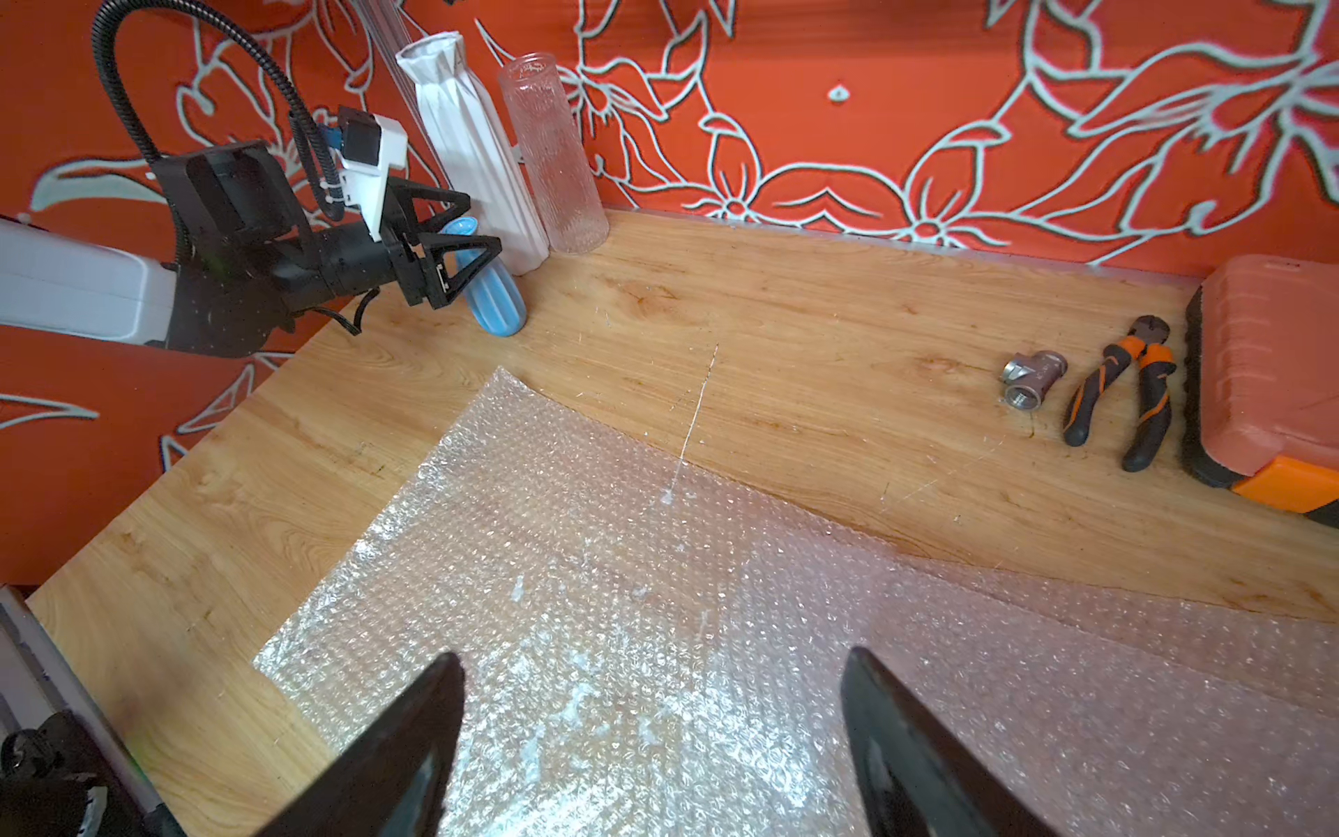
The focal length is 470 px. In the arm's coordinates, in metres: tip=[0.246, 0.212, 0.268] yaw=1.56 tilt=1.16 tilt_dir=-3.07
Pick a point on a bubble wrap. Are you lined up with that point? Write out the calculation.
Bubble wrap: pixel (653, 629)
Spot straight below the gripper: (730, 775)
Error right in the picture ≈ -0.050 m
Error up in the picture ≈ 0.081 m
Picture right, in the arm's axes = (cos(yaw), sin(yaw)) = (cos(1.56), sin(1.56)) = (0.011, 1.000)
Picture up, in the arm's axes = (-sin(yaw), cos(yaw)) = (-1.000, 0.011)
Move = error right * picture right + error up * picture up = -0.050 * (0.011, 1.000) + 0.081 * (-1.000, 0.011) = (-0.082, -0.049) m
Target = tip + move = (0.246, 0.212) + (-0.082, -0.049) = (0.164, 0.163) m
Length of the move = sqrt((-0.082)^2 + (-0.049)^2) = 0.096 m
Lined up (within 0.02 m)? 0.096 >= 0.02, so no
